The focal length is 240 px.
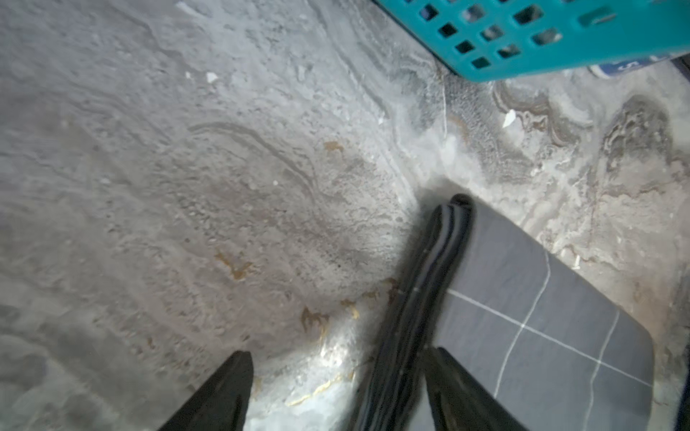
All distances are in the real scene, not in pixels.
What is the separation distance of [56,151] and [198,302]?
6.2 centimetres

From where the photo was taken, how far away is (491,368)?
0.14 meters

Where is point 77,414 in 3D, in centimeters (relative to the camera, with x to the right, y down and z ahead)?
(-8.7, 6.1, 8.0)

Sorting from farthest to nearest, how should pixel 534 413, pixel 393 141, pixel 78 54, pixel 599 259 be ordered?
pixel 599 259 > pixel 534 413 > pixel 393 141 > pixel 78 54

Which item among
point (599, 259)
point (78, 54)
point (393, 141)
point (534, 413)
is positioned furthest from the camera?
point (599, 259)

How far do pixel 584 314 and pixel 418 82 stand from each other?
19.5cm

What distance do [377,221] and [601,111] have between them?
7.55 inches

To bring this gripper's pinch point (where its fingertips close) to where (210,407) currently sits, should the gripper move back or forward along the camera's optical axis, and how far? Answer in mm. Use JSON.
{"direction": "back", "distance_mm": 28}

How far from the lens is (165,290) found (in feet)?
0.28

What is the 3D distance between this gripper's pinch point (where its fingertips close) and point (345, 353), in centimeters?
2.0

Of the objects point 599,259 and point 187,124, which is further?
point 599,259

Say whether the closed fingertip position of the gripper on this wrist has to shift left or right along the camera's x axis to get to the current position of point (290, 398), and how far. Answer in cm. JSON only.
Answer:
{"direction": "left", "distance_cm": 2.1}

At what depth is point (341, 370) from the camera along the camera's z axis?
113mm

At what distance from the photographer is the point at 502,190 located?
0.14 metres

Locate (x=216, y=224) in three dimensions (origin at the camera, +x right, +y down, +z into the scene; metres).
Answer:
(-0.046, 0.002, 0.091)

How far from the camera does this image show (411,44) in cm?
11.4

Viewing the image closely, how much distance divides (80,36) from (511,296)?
0.693ft

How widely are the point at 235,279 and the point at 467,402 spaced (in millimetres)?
85

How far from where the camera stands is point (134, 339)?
0.08 meters

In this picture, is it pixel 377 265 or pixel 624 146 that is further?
pixel 624 146

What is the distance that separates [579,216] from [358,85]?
0.18 metres

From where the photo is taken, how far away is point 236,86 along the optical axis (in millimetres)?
90

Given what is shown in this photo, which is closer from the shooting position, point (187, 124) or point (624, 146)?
point (187, 124)

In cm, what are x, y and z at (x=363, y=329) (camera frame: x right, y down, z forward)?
(1.2, 4.9, 11.6)

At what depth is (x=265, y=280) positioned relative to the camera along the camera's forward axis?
98 millimetres

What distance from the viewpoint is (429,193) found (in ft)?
0.41

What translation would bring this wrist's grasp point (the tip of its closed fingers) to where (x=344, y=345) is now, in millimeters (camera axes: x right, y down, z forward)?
(2, 5, 18)
